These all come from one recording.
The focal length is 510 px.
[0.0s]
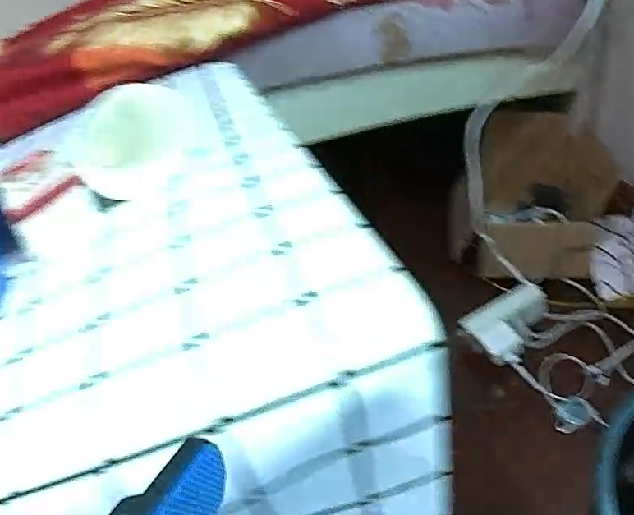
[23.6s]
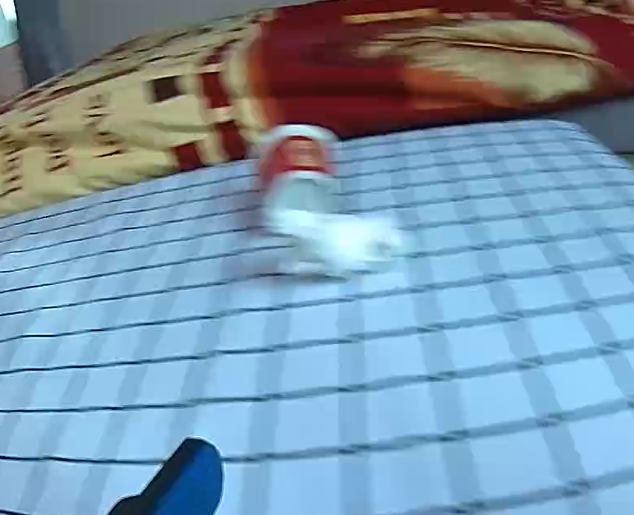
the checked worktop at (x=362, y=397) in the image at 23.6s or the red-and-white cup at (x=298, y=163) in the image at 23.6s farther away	The red-and-white cup.
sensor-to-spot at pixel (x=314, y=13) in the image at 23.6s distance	983 millimetres.
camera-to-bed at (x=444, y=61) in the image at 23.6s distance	557 millimetres.
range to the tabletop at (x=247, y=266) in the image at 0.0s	220 millimetres.
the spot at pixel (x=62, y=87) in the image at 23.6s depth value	960 millimetres.
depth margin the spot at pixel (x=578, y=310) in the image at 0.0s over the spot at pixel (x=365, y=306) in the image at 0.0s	540 millimetres.
